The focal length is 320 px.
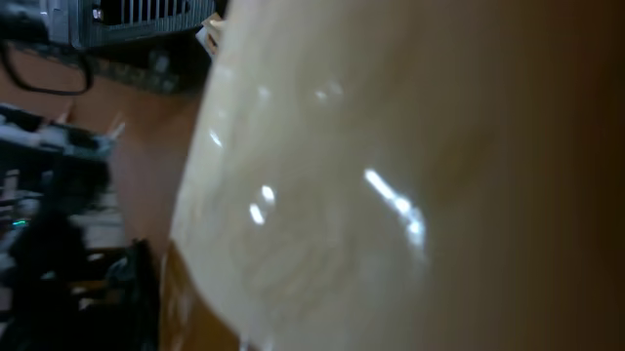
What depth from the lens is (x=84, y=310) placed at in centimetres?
37.5

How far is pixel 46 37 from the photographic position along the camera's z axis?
0.242 m

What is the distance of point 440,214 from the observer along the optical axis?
0.724 feet

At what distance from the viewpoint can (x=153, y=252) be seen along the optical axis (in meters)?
0.503

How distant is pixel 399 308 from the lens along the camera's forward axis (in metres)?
0.221

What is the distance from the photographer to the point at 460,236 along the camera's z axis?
208 millimetres

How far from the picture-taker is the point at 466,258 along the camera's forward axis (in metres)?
0.203

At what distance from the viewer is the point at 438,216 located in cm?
22.1
